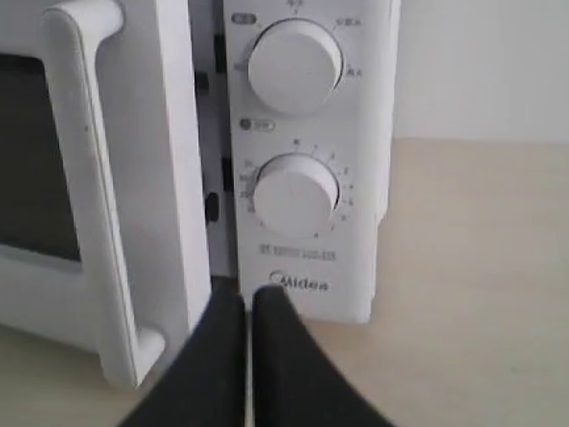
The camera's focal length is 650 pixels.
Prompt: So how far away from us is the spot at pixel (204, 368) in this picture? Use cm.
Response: about 8.8 cm

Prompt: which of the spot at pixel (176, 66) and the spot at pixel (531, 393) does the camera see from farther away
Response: the spot at pixel (531, 393)

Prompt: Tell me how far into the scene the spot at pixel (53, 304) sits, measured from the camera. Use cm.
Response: about 37.9 cm

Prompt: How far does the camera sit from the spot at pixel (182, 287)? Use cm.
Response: about 33.6 cm

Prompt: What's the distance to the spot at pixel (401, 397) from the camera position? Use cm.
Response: about 38.7 cm

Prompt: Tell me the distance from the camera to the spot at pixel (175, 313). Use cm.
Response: about 34.6 cm

